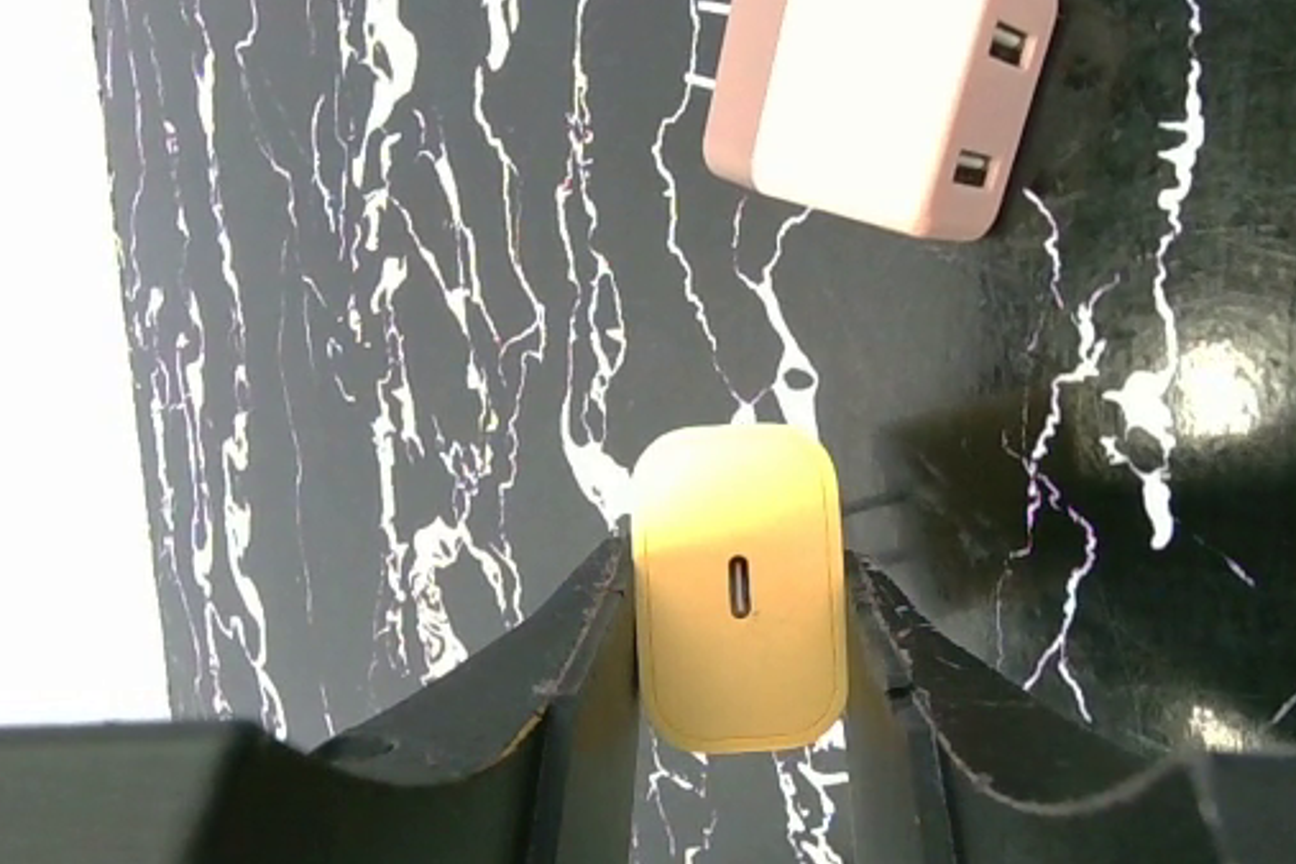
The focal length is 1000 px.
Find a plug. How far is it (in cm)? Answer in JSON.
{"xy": [885, 54], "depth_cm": 14.2}
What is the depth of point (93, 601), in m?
0.47
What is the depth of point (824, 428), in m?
0.19
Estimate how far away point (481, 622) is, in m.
0.28
